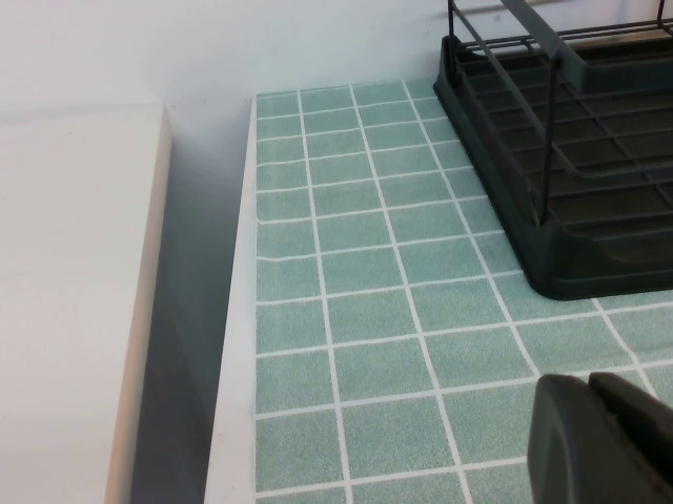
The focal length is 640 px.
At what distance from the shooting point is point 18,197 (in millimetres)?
507

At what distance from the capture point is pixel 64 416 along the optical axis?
0.329m

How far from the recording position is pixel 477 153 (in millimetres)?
477

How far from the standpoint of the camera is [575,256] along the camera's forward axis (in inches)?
13.94

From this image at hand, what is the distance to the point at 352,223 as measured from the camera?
445 mm

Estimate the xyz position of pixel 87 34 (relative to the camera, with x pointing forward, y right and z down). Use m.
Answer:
(0.571, -0.222, -0.199)

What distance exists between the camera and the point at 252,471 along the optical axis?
0.964 ft

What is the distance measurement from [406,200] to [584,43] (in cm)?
27.4

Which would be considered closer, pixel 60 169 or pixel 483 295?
pixel 483 295

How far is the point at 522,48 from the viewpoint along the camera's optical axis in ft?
1.992

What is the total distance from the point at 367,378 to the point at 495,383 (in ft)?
0.213

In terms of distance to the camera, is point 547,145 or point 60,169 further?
point 60,169

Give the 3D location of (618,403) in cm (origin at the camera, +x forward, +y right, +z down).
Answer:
(9.9, 4.3, 2.3)

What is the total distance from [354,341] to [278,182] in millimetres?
185

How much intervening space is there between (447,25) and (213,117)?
23.7 cm

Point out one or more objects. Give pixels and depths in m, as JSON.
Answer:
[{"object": "green tiled table", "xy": [359, 274], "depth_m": 0.400}]

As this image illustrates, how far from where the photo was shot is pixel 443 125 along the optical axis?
0.546m
